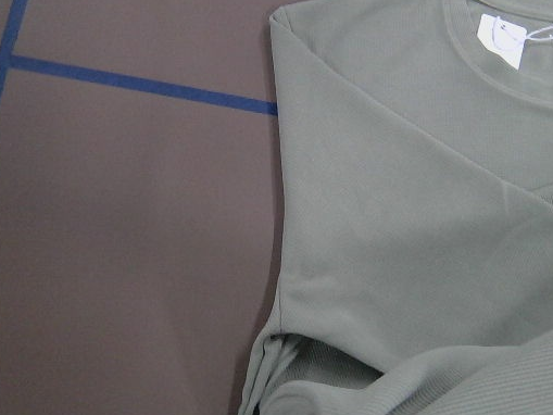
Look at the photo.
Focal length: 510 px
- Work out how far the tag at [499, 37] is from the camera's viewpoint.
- roughly 41.3 cm
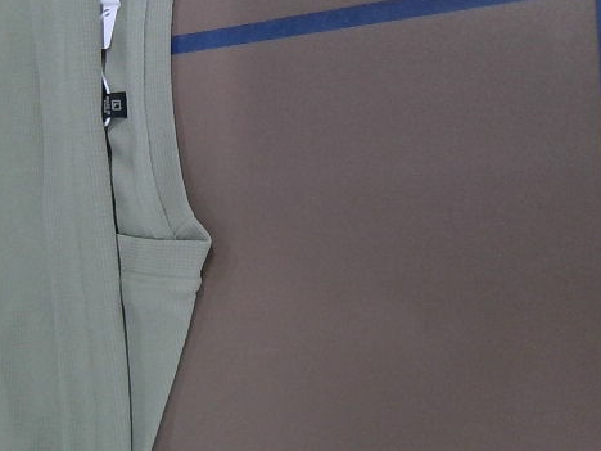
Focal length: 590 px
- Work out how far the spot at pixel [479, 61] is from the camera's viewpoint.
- roughly 26.7 cm
